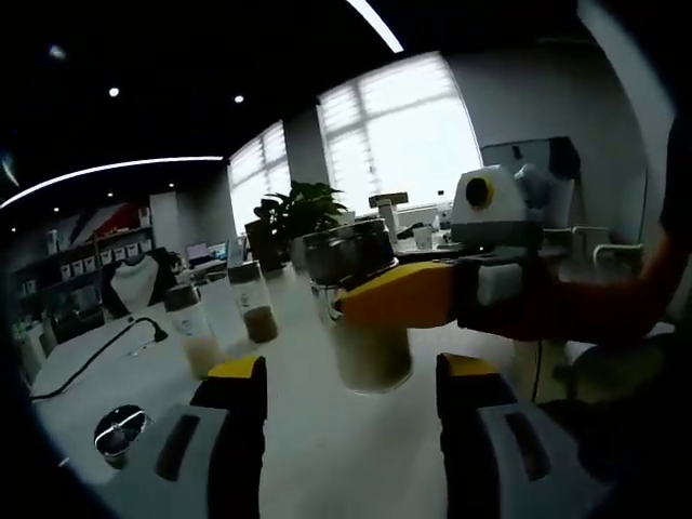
Which sideways nudge to the silver lid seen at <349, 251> is the risky one with the seasoning bottle seen at <245, 278> nearby, right or left from the camera's view? Answer: left
If the silver lid were nudged slightly to the left from the camera's view, would the silver lid and the seasoning bottle seen at <245, 278> end up further apart or closer together? Answer: closer together
Pulled directly away from the camera, would the silver lid lead the way ahead of the seasoning bottle seen at <245, 278>? Answer: no
